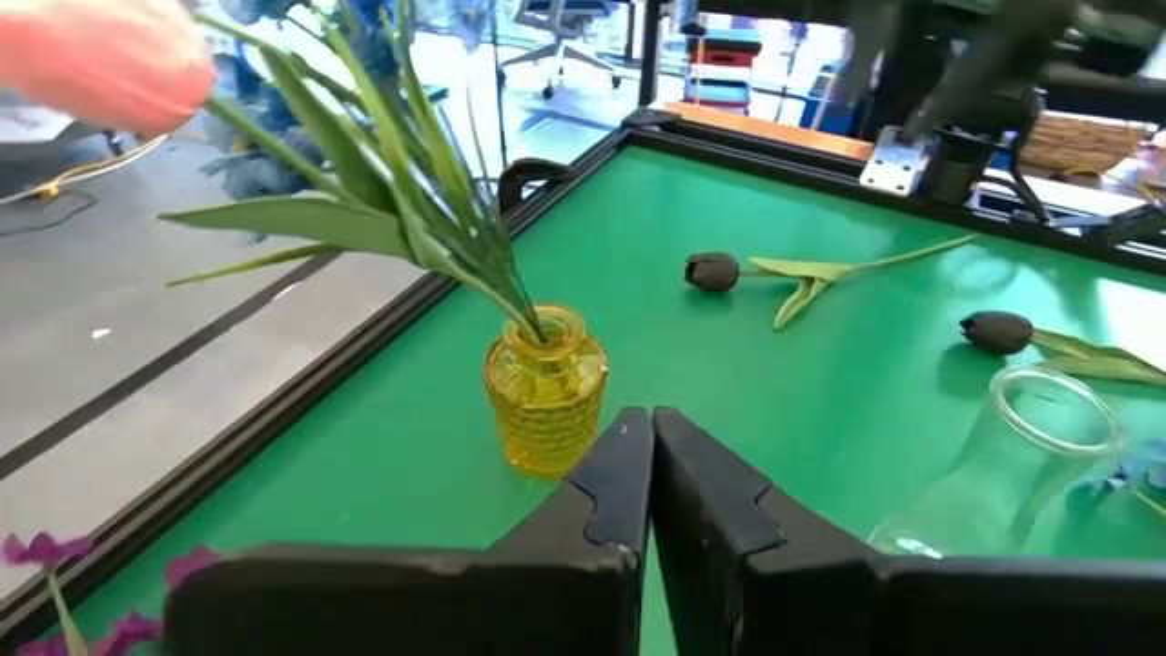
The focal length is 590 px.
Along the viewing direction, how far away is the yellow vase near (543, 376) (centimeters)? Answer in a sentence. Along the camera's viewing axis, the yellow vase near (543, 376) is 32.7 cm out.
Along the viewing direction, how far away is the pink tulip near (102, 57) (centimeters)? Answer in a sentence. Along the camera's viewing axis, the pink tulip near (102, 57) is 12.7 cm out.
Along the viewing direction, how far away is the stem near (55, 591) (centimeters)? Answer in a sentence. Along the camera's viewing axis, the stem near (55, 591) is 28.3 cm out.
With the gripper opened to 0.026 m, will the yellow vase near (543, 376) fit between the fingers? No
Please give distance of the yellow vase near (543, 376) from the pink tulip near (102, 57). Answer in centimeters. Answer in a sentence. The pink tulip near (102, 57) lies at a distance from the yellow vase near (543, 376) of about 23.1 cm.
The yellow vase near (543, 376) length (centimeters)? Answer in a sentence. Tip to tip, the yellow vase near (543, 376) measures about 10.4 cm.
